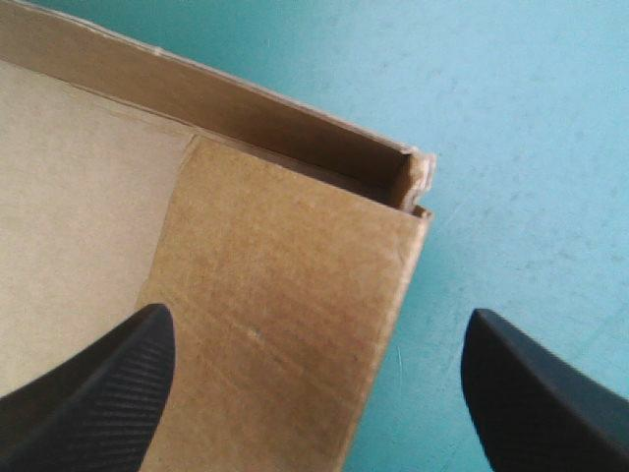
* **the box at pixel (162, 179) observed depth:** 23.1 cm.
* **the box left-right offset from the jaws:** 7.3 cm to the left.
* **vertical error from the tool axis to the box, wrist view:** 0.7 cm up.
